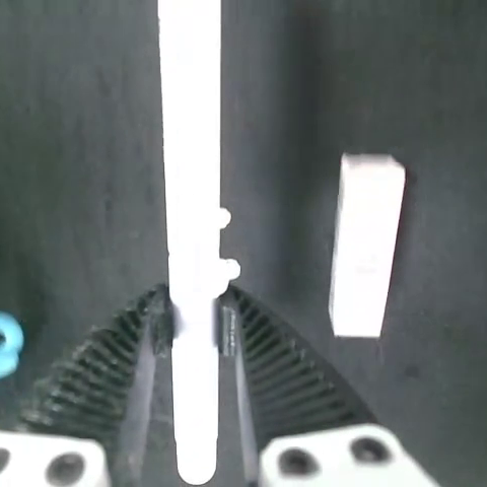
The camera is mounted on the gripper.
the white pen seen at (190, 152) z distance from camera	10.9 cm
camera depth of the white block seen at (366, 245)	14.7 cm
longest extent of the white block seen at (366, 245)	6.2 cm
